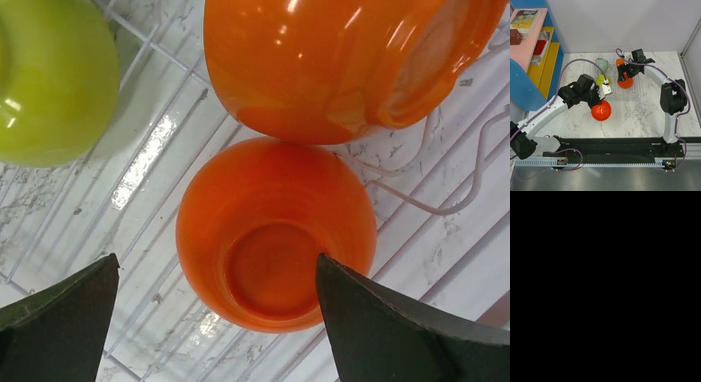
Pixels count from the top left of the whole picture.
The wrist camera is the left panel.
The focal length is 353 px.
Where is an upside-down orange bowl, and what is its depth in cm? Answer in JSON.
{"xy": [312, 68], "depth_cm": 10.7}
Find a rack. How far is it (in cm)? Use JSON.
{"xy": [159, 144], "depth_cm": 23.4}
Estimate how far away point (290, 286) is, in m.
0.157
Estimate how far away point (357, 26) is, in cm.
9.9
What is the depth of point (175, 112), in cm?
22.8
